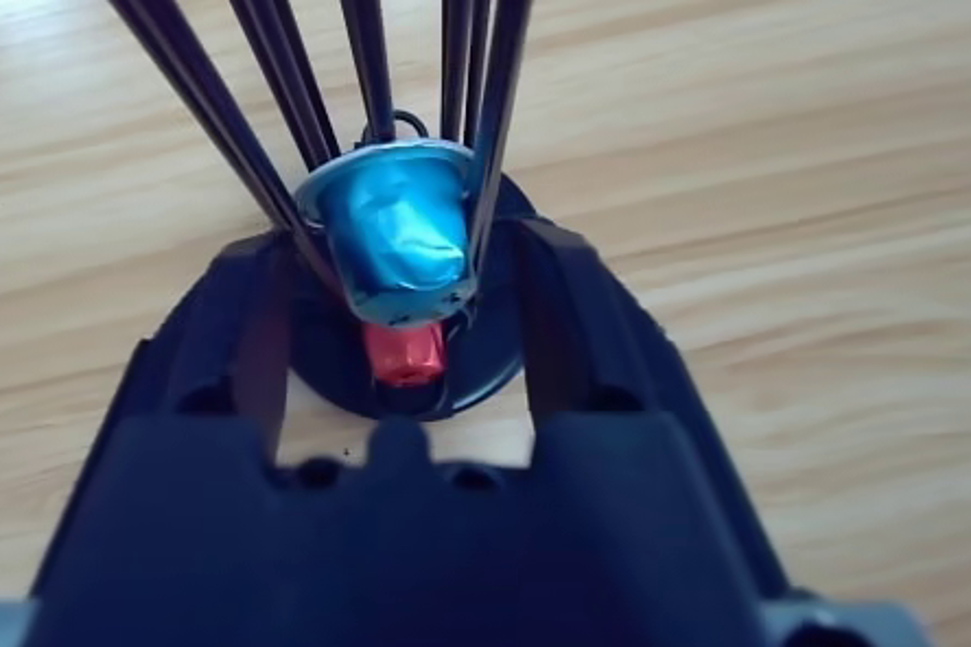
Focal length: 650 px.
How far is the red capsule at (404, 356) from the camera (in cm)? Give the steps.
Real size ≈ 2.5 cm
Edge pixels: (366, 356), (445, 356)
Apparent size = 445 − 366 = 79 px
Depth = focal length × real size ÷ apparent size = 650 × 2.5 ÷ 79 = 20.6 cm
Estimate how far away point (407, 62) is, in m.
0.280
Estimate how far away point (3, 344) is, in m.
0.254
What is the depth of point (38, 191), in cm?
27.2
